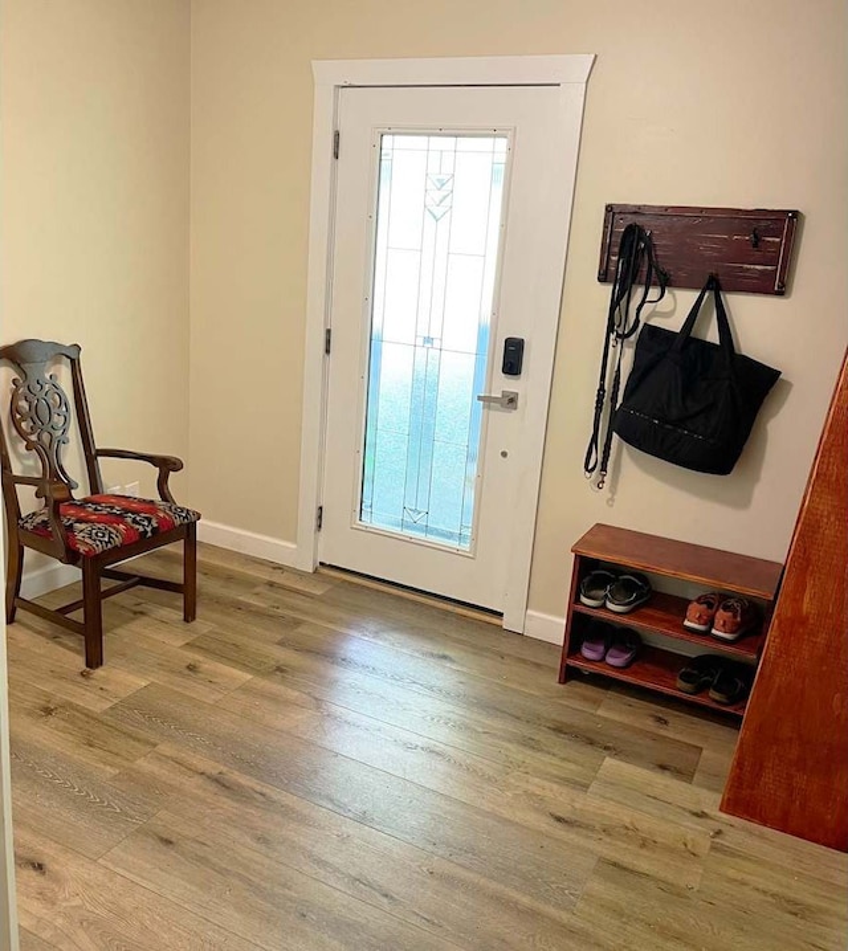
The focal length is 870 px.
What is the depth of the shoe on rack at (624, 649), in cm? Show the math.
Edges: (630, 629), (614, 668)
Real span ≈ 14.4 cm
Apparent span = √((630 − 614)² + (668 − 629)²) = 42 px
Depth = focal length × real span / apparent span = 870 × 14.4 / 42 = 298.3 cm
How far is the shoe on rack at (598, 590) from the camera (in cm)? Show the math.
Edges: (598, 568), (598, 608)
Real span ≈ 13.5 cm
Apparent span = 608 − 568 = 40 px
Depth = focal length × real span / apparent span = 870 × 13.5 / 40 = 293.6 cm
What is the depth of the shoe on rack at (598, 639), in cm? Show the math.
Edges: (601, 622), (590, 661)
Real span ≈ 14.1 cm
Apparent span = √((601 − 590)² + (661 − 622)²) = 41 px
Depth = focal length × real span / apparent span = 870 × 14.1 / 41 = 299.2 cm
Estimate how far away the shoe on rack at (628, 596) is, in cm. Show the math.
Edges: (606, 594), (651, 594)
Real span ≈ 14.8 cm
Apparent span = 651 − 606 = 45 px
Depth = focal length × real span / apparent span = 870 × 14.8 / 45 = 286.1 cm
